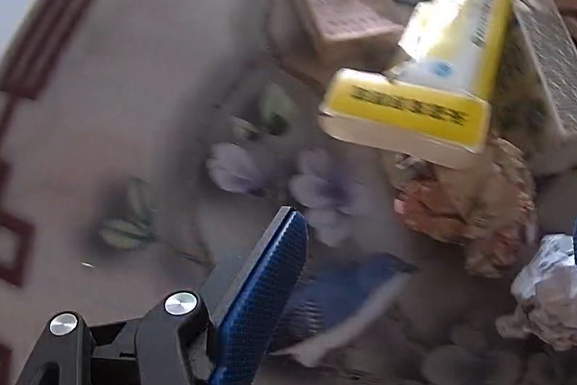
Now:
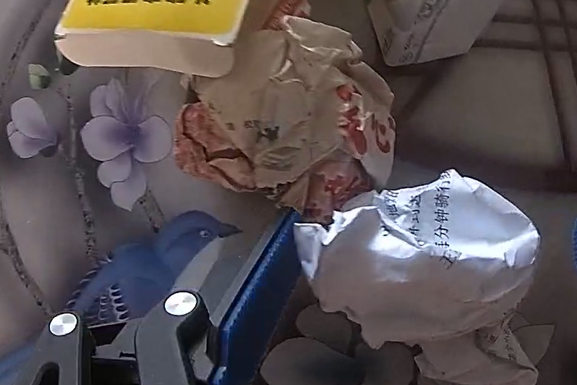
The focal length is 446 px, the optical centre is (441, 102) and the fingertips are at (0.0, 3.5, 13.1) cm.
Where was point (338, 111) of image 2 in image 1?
[518, 197]
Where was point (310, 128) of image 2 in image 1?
[504, 205]
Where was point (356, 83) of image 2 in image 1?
[524, 182]
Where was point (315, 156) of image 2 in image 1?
[502, 222]
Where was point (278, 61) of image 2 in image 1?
[494, 165]
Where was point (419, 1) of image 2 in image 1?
[559, 140]
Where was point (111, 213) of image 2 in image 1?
[316, 247]
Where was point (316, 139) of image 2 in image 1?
[505, 212]
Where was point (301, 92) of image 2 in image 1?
[506, 184]
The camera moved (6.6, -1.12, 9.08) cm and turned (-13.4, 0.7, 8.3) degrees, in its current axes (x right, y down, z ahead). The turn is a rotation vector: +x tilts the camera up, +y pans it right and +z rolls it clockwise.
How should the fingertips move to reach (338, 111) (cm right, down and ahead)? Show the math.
Match in image 1: (518, 197)
Lens distortion: small
With the camera's turn undone = (518, 197) rotated by (13.4, -0.7, -8.3) degrees = (516, 80)
Disparity in x = 516 - 338 = 178 px
Pixels from centre = 516 - 441 = 75 px
Depth = (focal length · move right - pixels from centre · move ahead) / disparity = (446 · 6.6 - 75 · 9.08) / 178 = (2943.6 - 681) / 178 = 2262.6 / 178 = 12.7 cm
Right of the camera = (x - centre x) · depth / focal length = (338 - 441) · 12.7 / 446 = -2.9 cm
Down from the camera = (y - centre y) · depth / focal length = (111 - 102) · 12.7 / 446 = 0.3 cm
Offset = (right, down, depth) - fingertips = (-2.9, 0.3, 12.7) - (0.0, 3.5, 13.1) = (-2.9, -3.2, -0.4) cm
Would the fingertips close on that exact spot? no
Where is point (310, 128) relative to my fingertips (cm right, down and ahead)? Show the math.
Match in image 1: (504, 205)
Lens distortion: small
With the camera's turn undone = (504, 205) rotated by (13.4, -0.7, -8.3) degrees = (503, 90)
Disparity in x = 503 - 310 = 193 px
Pixels from centre = 503 - 441 = 62 px
Depth = (focal length · move right - pixels from centre · move ahead) / disparity = (446 · 6.6 - 62 · 9.08) / 193 = (2943.6 - 562.96) / 193 = 2380.64 / 193 = 12.3 cm
Right of the camera = (x - centre x) · depth / focal length = (310 - 441) · 12.3 / 446 = -3.6 cm
Down from the camera = (y - centre y) · depth / focal length = (128 - 102) · 12.3 / 446 = 0.7 cm
Offset = (right, down, depth) - fingertips = (-3.6, 0.7, 12.3) - (0.0, 3.5, 13.1) = (-3.6, -2.8, -0.8) cm
Would the fingertips close on that exact spot? no
